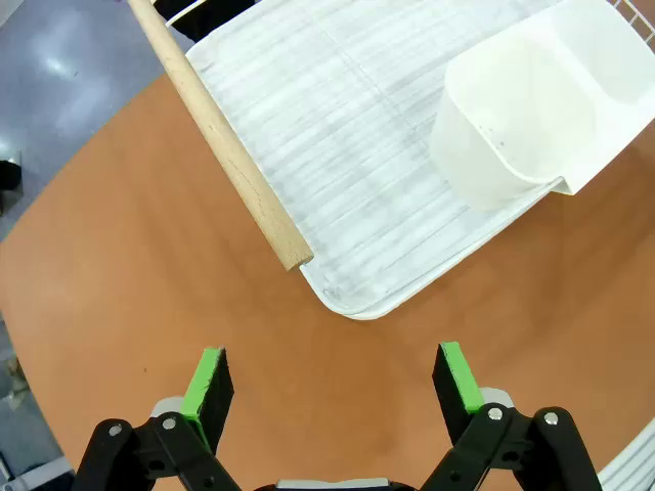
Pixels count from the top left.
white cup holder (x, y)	<517, 112>
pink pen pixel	No pink pen visible.
